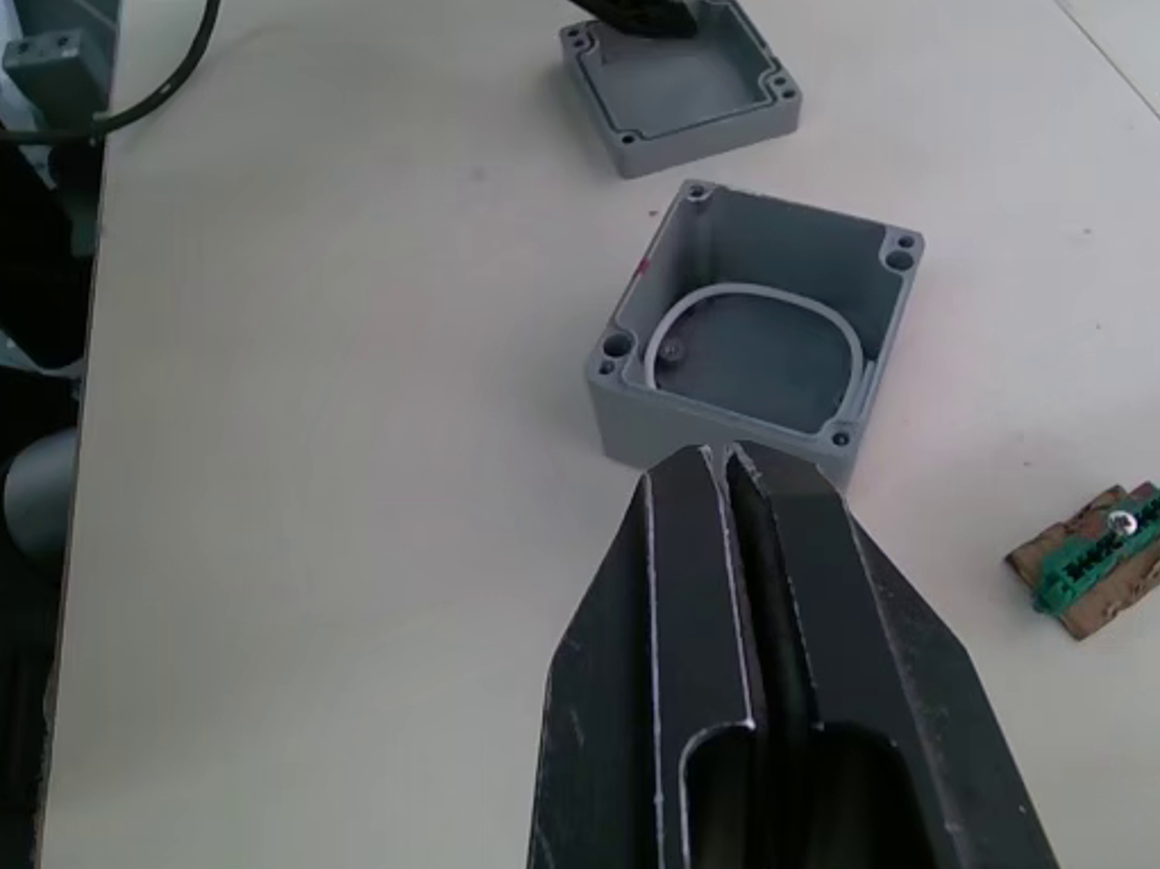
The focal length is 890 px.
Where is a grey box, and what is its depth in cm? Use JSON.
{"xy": [754, 323], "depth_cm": 27.3}
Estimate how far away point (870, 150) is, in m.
0.328
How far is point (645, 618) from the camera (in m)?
0.066
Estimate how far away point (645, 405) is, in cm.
22.7
